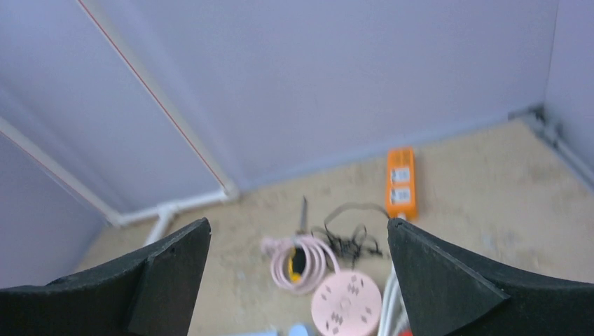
To be in line with the yellow-and-black screwdriver, the fingertips should slide 9 mm to the left.
The yellow-and-black screwdriver lies at roughly 500 mm from the camera.
